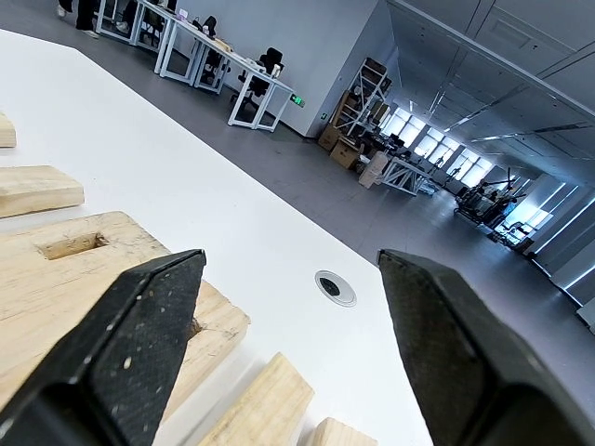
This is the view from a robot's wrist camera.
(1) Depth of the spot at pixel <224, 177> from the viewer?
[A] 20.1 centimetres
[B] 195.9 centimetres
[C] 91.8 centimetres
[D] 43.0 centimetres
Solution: [D] 43.0 centimetres
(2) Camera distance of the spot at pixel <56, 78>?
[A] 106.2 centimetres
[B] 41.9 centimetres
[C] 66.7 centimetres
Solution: [B] 41.9 centimetres
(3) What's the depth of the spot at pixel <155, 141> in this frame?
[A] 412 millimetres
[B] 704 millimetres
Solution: [A] 412 millimetres
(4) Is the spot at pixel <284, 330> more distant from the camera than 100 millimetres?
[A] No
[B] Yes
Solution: [B] Yes
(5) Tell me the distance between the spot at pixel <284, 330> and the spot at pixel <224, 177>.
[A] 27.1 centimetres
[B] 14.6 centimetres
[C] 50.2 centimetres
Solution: [A] 27.1 centimetres
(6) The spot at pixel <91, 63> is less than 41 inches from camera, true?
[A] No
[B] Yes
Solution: [B] Yes
